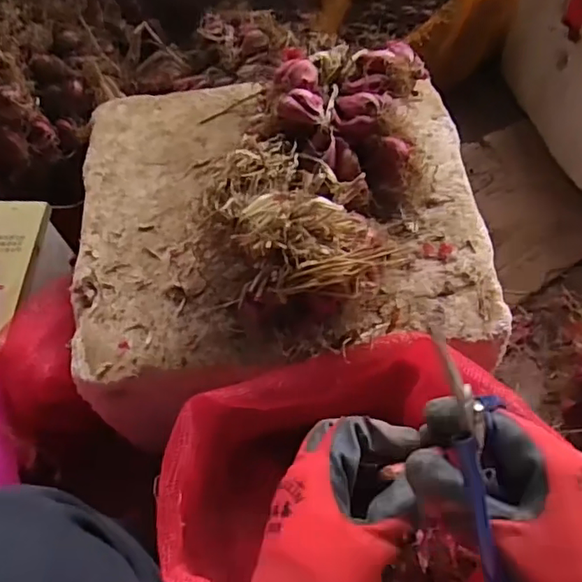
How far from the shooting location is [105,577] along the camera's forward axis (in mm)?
341

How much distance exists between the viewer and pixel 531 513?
27.6 cm

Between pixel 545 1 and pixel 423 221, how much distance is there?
64.8 centimetres

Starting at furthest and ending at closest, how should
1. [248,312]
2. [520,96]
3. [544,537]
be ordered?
1. [520,96]
2. [248,312]
3. [544,537]

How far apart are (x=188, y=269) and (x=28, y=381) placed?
0.215 metres

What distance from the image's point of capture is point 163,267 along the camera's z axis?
59.5 cm

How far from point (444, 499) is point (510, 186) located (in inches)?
32.64

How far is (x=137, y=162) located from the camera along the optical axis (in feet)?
2.198

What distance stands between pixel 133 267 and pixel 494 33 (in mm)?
901

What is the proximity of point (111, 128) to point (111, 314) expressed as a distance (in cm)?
26.7

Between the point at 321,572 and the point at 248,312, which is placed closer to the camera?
the point at 321,572

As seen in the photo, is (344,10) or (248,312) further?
(344,10)

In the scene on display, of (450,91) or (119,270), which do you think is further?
(450,91)

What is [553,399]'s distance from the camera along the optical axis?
0.822 metres

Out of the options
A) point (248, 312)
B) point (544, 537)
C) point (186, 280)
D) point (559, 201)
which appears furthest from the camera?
point (559, 201)

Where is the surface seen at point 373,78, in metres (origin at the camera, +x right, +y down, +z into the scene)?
(0.087, -0.225, 0.587)

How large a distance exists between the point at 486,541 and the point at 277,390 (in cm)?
25.8

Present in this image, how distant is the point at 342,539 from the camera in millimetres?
285

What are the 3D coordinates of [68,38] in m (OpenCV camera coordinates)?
(-0.397, -0.450, 1.000)

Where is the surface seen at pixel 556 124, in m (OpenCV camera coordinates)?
(0.483, -0.303, 1.004)

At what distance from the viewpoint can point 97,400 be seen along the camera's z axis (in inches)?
23.01

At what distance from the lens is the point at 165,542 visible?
463 millimetres

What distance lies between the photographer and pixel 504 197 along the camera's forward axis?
38.97 inches
